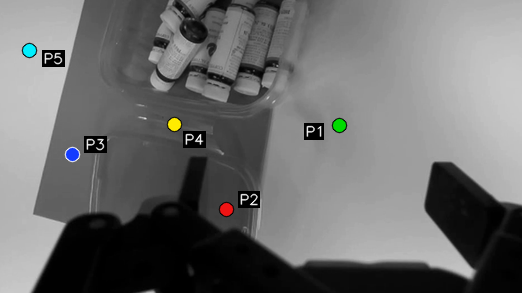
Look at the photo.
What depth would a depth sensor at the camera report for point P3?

0.436 m

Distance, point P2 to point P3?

0.198 m

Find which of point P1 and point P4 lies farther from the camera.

Point P4

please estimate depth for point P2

0.351 m

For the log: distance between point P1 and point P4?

0.157 m

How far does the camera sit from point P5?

0.502 m

